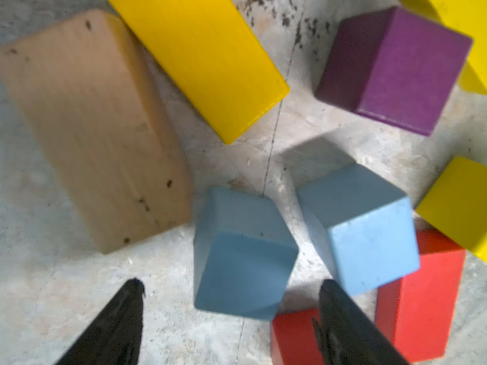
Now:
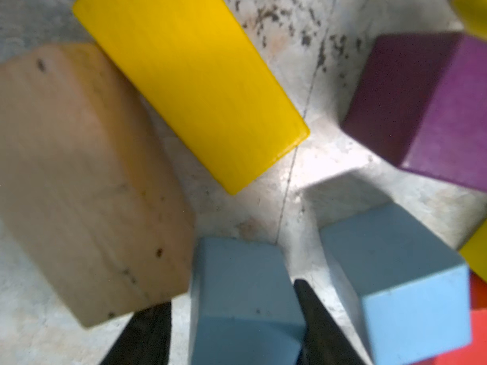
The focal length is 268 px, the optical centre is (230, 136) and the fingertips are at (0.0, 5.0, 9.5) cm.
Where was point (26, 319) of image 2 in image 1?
[36, 271]
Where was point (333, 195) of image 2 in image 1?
[310, 155]
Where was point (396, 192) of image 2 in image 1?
[361, 154]
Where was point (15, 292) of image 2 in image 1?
[28, 243]
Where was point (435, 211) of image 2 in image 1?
[395, 172]
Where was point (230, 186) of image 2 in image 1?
[226, 135]
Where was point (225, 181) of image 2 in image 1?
[221, 131]
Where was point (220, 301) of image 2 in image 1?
[230, 222]
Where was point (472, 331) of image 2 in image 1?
[421, 261]
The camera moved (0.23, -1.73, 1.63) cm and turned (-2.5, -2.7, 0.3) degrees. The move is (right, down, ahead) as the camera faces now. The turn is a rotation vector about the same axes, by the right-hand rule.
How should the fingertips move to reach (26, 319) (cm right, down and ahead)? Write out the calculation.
Match in image 1: (36, 271)
Lens distortion: small
Without the rotation = (36, 271) rotated by (2.5, 2.7, -0.3) degrees = (59, 254)
Disparity in y = 254 - 319 = -65 px
Pixels from centre = 254 - 136 = 118 px
Depth = (focal length * move down - pixels from centre * move ahead) / disparity = (268 * (-1.73) - 118 * 1.63) / (-65) = (-463.64 - 192.34) / (-65) = -655.98 / (-65) = 10.1 cm
Right of the camera ≈ -7.7 cm
Down from the camera ≈ 6.5 cm
Offset = (right, down, depth) - fingertips = (-7.7, 6.5, 10.1) - (0.0, 5.0, 9.5) = (-7.7, 1.5, 0.6) cm
Between the fingers? no
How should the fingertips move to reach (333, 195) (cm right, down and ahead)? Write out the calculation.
Match in image 1: (310, 155)
Lens distortion: small
Without the rotation = (310, 155) rotated by (2.5, 2.7, -0.3) degrees = (324, 143)
Disparity in y = 143 - 195 = -52 px
Pixels from centre = 143 - 136 = 7 px
Depth = (focal length * move down - pixels from centre * move ahead) / disparity = (268 * (-1.73) - 7 * 1.63) / (-52) = (-463.64 - 11.41) / (-52) = -475.05 / (-52) = 9.1 cm
Right of the camera = (x - centre x) * depth / focal length = (333 - 230) * 9.1 / 268 = 3.5 cm
Down from the camera = (y - centre y) * depth / focal length = (195 - 136) * 9.1 / 268 = 2.0 cm
Offset = (right, down, depth) - fingertips = (3.5, 2.0, 9.1) - (0.0, 5.0, 9.5) = (3.5, -3.0, -0.4) cm
Between the fingers? no
